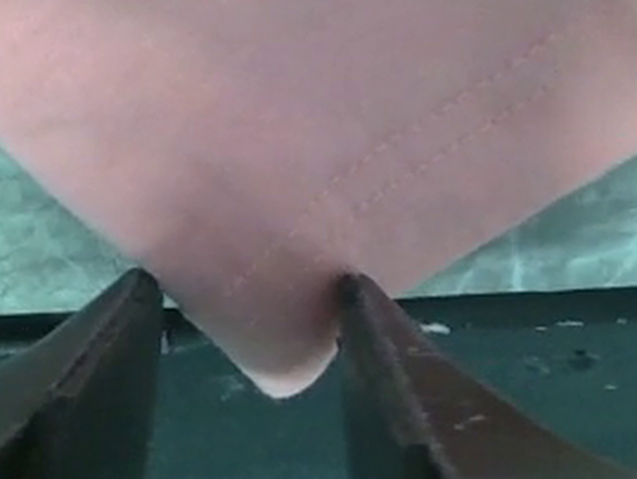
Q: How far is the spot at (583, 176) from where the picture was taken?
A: around 15.0 cm
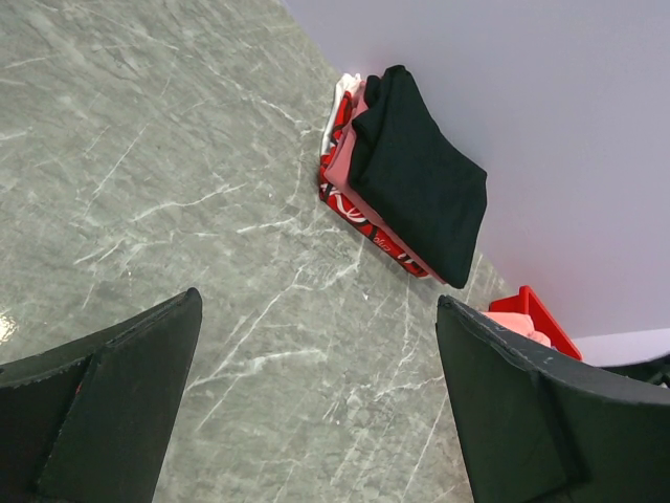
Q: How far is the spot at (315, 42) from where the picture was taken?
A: around 59.1 cm
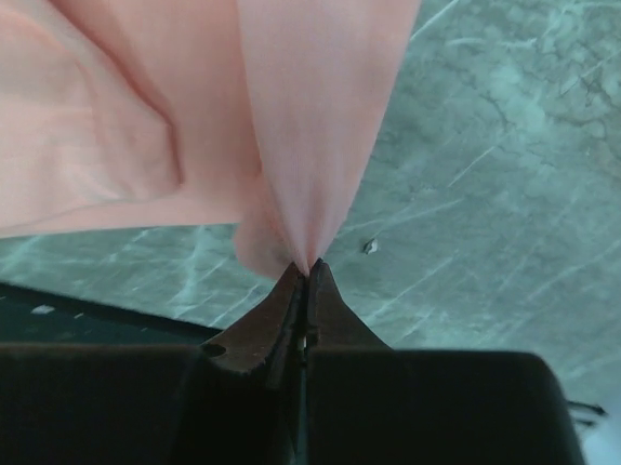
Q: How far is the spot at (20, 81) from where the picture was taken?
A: around 13.2 cm
